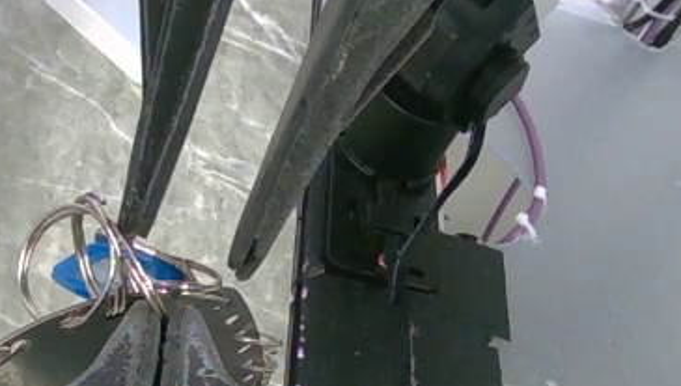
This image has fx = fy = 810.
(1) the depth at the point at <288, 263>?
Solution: 45.3 cm.
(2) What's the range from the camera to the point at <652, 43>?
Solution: 76.5 cm.
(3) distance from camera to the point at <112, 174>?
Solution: 44.8 cm.
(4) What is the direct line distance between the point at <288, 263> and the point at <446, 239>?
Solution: 10.6 cm.
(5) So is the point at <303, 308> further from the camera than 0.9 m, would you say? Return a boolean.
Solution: False
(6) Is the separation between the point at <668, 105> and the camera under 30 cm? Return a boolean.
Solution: False
